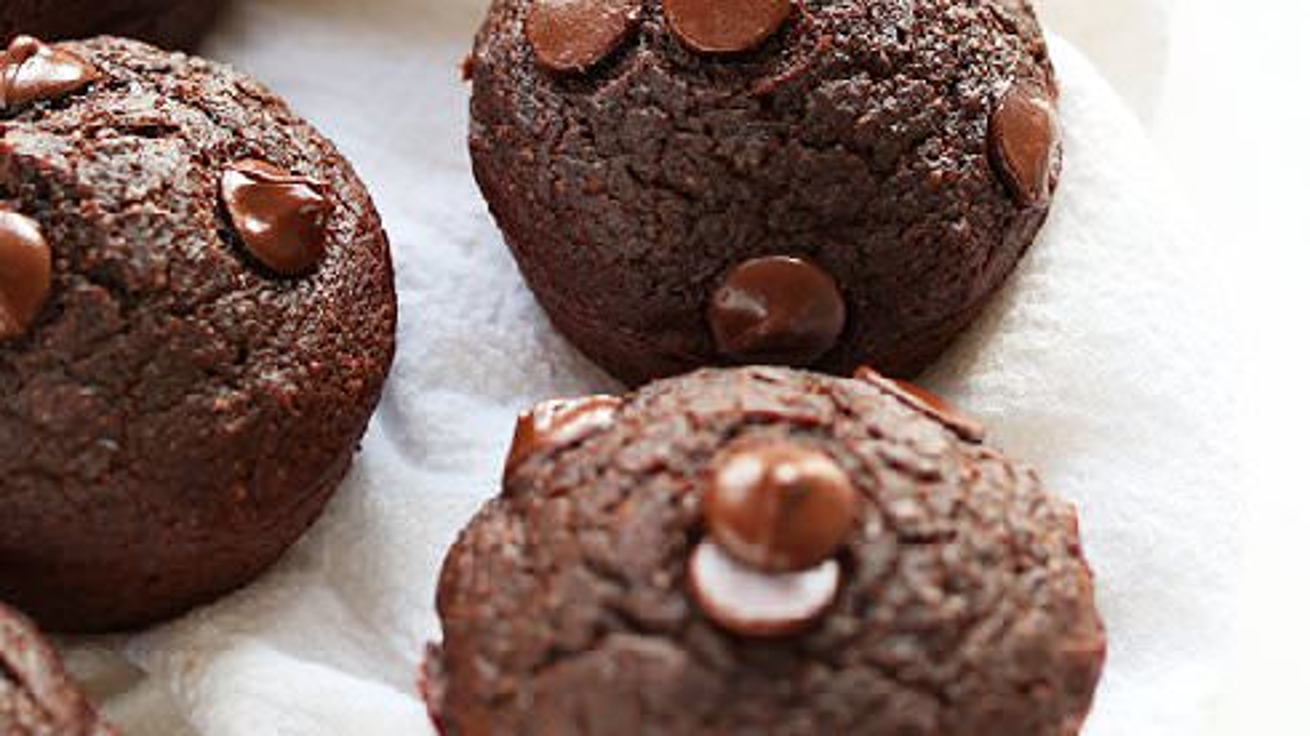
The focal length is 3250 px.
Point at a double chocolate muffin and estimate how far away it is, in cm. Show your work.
Position in the image: (759, 121)
Edge pixels: (470, 73), (1057, 174)
Span in pixels = √((1057 − 470)² + (174 − 73)²) = 596 px
Real span ≈ 6.3 cm
Distance from the camera = focal length × real span / span in pixels = 3250 × 6.3 / 596 = 34.4 cm
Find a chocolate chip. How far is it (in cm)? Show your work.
Position in the image: (780, 505)
Edge pixels: (705, 486), (855, 524)
Span in pixels = √((855 − 705)² + (524 − 486)²) = 155 px
Real span ≈ 1.4 cm
Distance from the camera = focal length × real span / span in pixels = 3250 × 1.4 / 155 = 29.4 cm
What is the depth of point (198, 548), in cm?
33.2
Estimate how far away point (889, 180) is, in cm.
33.8
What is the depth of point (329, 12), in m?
0.402
